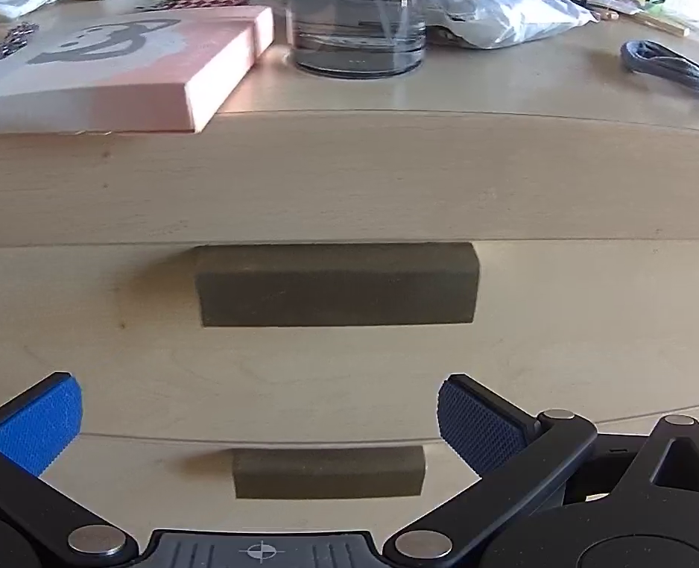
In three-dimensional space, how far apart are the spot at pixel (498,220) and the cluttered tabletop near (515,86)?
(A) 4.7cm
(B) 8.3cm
(A)
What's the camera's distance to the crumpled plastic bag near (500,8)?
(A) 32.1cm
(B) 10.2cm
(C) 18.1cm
(C)
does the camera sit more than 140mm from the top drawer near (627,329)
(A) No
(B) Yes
(B)
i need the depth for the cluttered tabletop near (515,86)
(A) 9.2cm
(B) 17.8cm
(B)
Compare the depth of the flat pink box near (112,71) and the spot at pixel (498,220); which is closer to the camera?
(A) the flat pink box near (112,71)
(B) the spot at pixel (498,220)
(A)
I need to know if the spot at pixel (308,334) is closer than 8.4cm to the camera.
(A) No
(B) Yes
(A)
